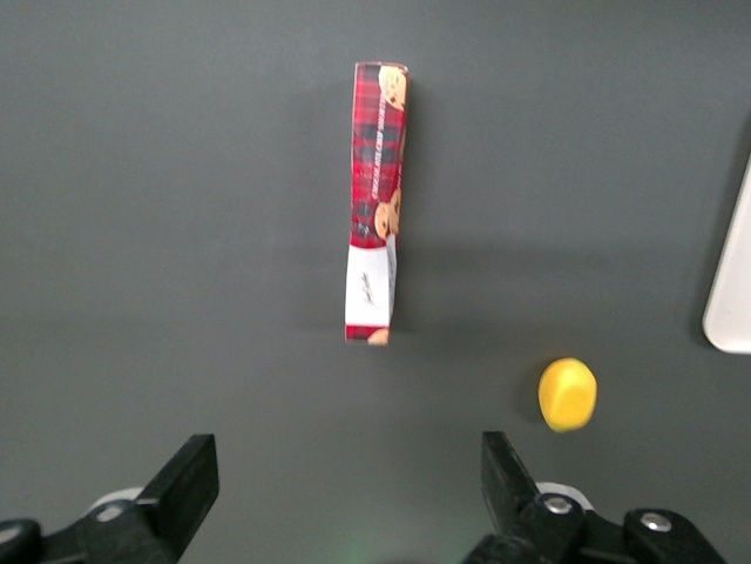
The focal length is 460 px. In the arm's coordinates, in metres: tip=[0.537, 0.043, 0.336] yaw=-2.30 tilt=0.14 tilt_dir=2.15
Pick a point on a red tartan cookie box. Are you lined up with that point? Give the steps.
Red tartan cookie box: at (381, 82)
Spot straight below the gripper: (373, 265)
Gap right in the picture ≈ 0.008 m
Gap up in the picture ≈ 0.145 m
Picture right, in the arm's axes = (cos(yaw), sin(yaw)) = (cos(-2.30), sin(-2.30)) = (-0.666, -0.746)
Picture up, in the arm's axes = (-sin(yaw), cos(yaw)) = (0.746, -0.666)
Move = gap right * picture right + gap up * picture up = 0.008 * (-0.666, -0.746) + 0.145 * (0.746, -0.666) = (0.103, -0.103) m
Target = tip + move = (0.537, 0.043) + (0.103, -0.103) = (0.640, -0.060) m
Length of the move = sqrt(0.103^2 + (-0.103)^2) = 0.146 m
Lined up (within 0.02 m)? 0.146 >= 0.02, so no
